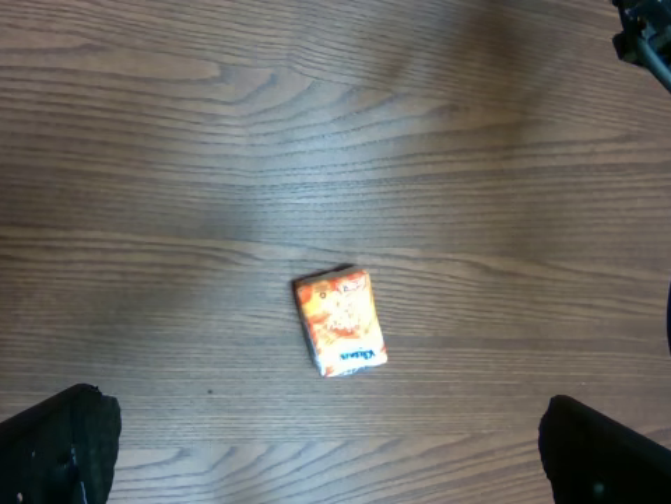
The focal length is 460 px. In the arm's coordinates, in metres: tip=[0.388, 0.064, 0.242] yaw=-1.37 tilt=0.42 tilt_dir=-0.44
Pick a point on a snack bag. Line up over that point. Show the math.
Snack bag: pixel (334, 294)
Going straight down, the gripper lands at: (238, 257)
Error right in the image ≈ 0.065 m
Error up in the image ≈ -0.025 m
Image right, in the arm's axes = (cos(yaw), sin(yaw)) = (cos(-1.37), sin(-1.37)) = (0.199, -0.980)
Image up, in the arm's axes = (-sin(yaw), cos(yaw)) = (0.980, 0.199)
Move = error right × image right + error up × image up = 0.065 × (0.199, -0.980) + (-0.025) × (0.980, 0.199) = (-0.012, -0.069) m
Goal = tip + move = (0.388, 0.064) + (-0.012, -0.069) = (0.376, -0.005) m
Distance to move = √((-0.012)² + (-0.069)²) = 0.070 m
Lined up to begin with (within 0.02 m)? 0.070 ≥ 0.02, so no
